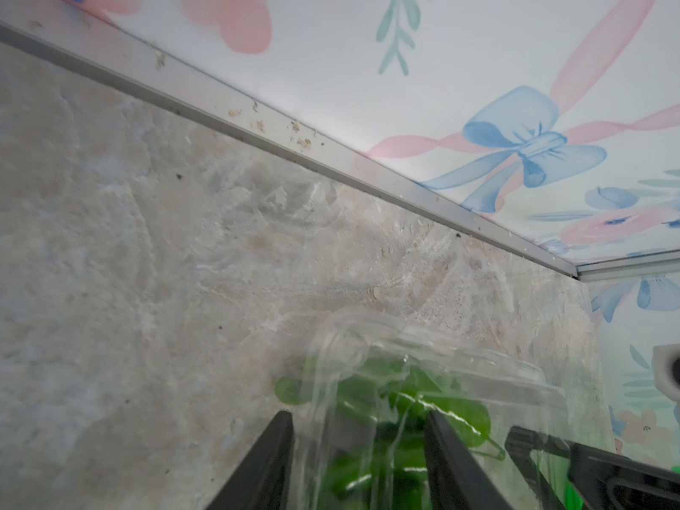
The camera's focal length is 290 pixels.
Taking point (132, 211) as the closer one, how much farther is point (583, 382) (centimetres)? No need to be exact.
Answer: 30 centimeters
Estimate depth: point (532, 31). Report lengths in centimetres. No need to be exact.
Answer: 13 centimeters
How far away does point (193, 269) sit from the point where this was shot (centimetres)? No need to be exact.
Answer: 12 centimeters
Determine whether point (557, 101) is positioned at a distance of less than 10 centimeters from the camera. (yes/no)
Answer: no
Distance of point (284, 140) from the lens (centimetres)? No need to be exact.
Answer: 17 centimeters
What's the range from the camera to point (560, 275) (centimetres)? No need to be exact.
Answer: 43 centimeters
